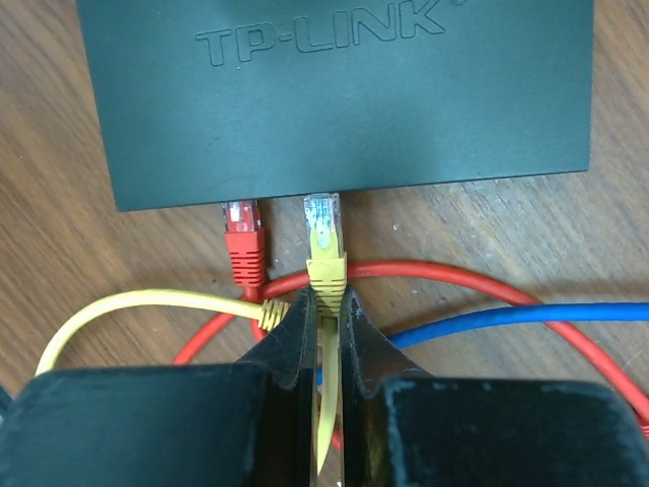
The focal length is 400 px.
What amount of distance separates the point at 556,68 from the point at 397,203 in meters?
0.07

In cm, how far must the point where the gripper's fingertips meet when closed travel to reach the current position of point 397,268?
2.9

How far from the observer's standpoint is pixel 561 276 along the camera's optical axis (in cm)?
15.0

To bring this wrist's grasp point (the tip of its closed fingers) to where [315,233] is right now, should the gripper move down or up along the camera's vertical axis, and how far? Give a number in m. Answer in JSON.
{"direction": "up", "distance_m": 0.023}

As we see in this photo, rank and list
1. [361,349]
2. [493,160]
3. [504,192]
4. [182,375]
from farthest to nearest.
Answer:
[504,192]
[493,160]
[361,349]
[182,375]

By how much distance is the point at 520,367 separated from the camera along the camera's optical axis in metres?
0.16

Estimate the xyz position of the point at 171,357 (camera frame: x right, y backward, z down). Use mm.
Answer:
(-74, -183, 50)

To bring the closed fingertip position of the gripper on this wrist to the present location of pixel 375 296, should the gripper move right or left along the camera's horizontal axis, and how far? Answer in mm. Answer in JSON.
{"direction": "right", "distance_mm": 19}

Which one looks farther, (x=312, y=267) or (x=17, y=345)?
(x=17, y=345)

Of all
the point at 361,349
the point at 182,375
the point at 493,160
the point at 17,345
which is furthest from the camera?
the point at 17,345

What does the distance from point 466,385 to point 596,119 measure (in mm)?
143

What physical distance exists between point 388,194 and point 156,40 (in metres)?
0.09

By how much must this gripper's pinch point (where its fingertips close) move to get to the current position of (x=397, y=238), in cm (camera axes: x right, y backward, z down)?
(2.7, -0.7, -2.2)

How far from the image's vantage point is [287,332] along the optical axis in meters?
0.10

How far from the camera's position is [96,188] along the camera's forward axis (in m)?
0.17

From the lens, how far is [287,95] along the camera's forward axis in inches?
4.89

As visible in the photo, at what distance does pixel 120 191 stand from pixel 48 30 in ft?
0.27

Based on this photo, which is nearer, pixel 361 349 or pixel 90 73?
pixel 361 349

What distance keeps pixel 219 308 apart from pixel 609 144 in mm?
156

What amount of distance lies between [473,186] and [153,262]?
0.14m

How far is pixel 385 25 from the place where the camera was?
0.384 ft

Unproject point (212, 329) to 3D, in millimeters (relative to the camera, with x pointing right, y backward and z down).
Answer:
(-52, -171, 34)

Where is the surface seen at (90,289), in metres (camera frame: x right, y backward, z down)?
(-0.111, -0.182, 0.018)

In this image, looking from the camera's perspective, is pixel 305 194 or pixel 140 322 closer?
pixel 305 194

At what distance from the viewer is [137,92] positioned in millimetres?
130

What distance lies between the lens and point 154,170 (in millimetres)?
135

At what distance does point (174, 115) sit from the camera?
130mm
